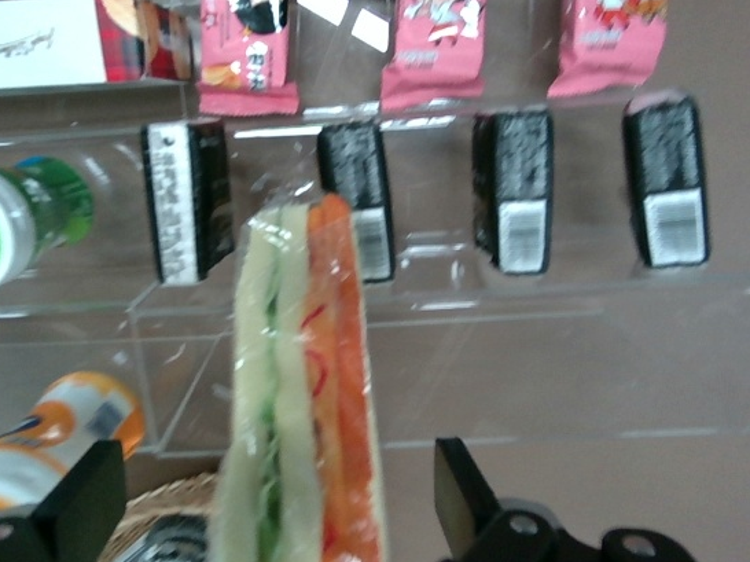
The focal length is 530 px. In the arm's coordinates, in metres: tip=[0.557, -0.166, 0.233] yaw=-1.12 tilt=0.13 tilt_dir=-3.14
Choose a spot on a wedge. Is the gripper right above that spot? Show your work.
Wedge: at (300, 400)
Going straight down, the gripper lands at: (294, 395)
Error right in the picture ≈ 0.001 m
Error up in the picture ≈ -0.002 m
Picture right, in the arm's axes = (cos(yaw), sin(yaw)) = (cos(-1.12), sin(-1.12)) = (0.436, -0.900)
Picture up, in the arm's axes = (-sin(yaw), cos(yaw)) = (0.900, 0.436)
Move = error right × picture right + error up × picture up = 0.001 × (0.436, -0.900) + (-0.002) × (0.900, 0.436) = (-0.001, -0.002) m
Target = tip + move = (0.557, -0.166) + (-0.001, -0.002) = (0.556, -0.168) m
Length of the move = √((-0.001)² + (-0.002)²) = 0.002 m
Lined up (within 0.02 m)? 0.002 < 0.02, so yes
